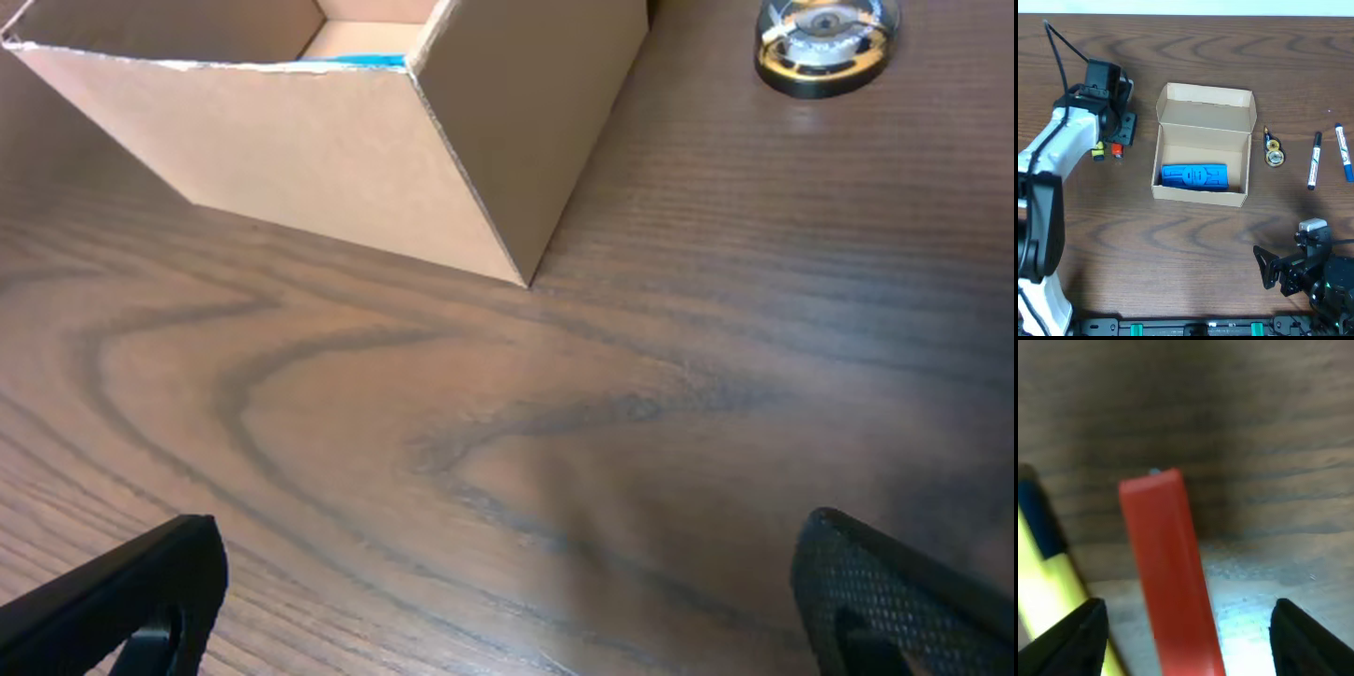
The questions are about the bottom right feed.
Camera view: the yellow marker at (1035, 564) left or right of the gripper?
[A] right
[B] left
B
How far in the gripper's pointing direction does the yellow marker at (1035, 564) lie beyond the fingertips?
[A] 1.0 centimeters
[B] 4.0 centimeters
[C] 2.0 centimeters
C
